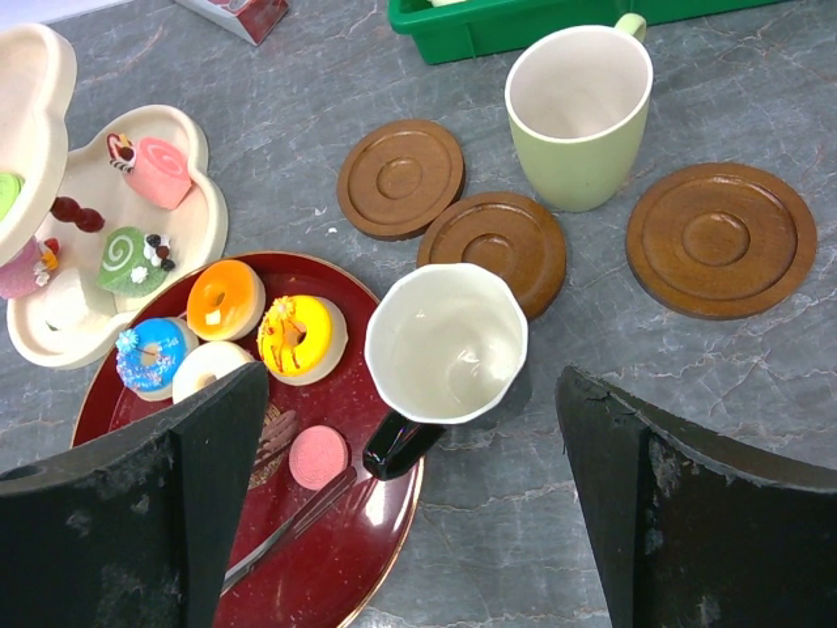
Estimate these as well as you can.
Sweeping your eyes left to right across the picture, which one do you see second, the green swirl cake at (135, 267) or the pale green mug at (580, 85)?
The pale green mug
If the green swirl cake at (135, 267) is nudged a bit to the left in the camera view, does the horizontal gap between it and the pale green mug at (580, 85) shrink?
No
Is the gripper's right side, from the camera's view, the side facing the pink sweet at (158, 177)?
No
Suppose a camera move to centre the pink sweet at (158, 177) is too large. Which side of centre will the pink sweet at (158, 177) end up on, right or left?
Right
